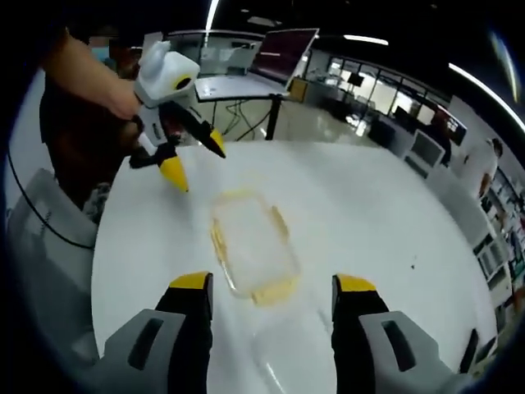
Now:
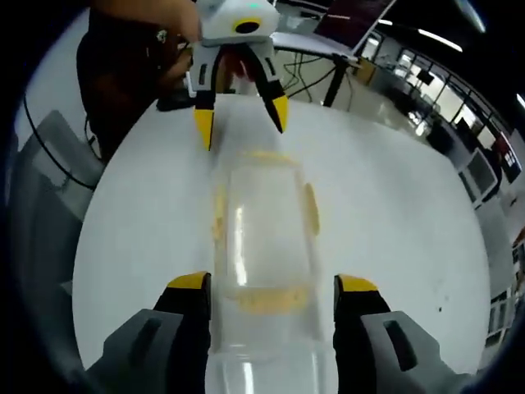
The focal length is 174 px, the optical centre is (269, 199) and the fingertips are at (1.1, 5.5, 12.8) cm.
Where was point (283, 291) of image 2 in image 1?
[280, 280]
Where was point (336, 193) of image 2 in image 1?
[295, 208]
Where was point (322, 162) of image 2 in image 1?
[278, 187]
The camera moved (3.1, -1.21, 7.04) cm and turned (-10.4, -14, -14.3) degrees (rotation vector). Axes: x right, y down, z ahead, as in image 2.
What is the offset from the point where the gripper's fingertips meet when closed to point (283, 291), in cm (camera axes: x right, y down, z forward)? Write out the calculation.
In image 1: (280, 280)
Lens distortion: small
Without the rotation = (280, 280) rotated by (10.4, 14, 14.3) degrees = (305, 252)
Disparity in y = 252 - 291 = -39 px
Pixels from centre = 252 - 199 = 53 px
Depth = (focal length × move down - pixels from centre × move ahead) / disparity = (174 × (-1.21) - 53 × 7.04) / (-39) = (-210.54 - 373.12) / (-39) = -583.66 / (-39) = 15.0 cm
Right of the camera ≈ 1.3 cm
Down from the camera ≈ 8.7 cm
From the fingertips = (right, down, depth) - fingertips = (1.3, 8.7, 15.0) - (1.1, 5.5, 12.8) = (0.2, 3.2, 2.2) cm
Is that point where the fingertips would close? no
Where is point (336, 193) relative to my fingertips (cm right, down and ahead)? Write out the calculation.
In image 1: (295, 208)
Lens distortion: small
Without the rotation = (295, 208) rotated by (10.4, 14, 14.3) degrees = (342, 188)
Disparity in x = 342 - 336 = 6 px, too small to triangulate
Depth ≈ 23.6 cm
Right of the camera ≈ 9.6 cm
Down from the camera ≈ -0.9 cm
From the fingertips = (right, down, depth) - fingertips = (9.6, -0.9, 23.6) - (1.1, 5.5, 12.8) = (8.5, -6.4, 10.8) cm
Is that point where the fingertips would close? no
